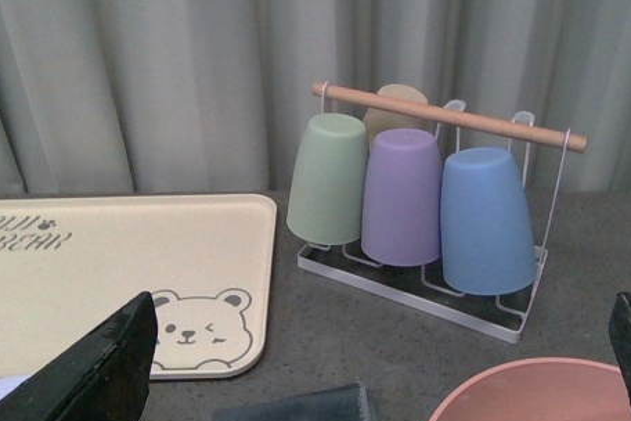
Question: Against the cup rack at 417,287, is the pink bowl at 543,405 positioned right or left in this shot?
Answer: right

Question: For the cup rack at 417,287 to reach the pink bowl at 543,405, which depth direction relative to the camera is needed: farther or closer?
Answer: closer

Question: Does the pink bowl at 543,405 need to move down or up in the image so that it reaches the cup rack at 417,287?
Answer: up

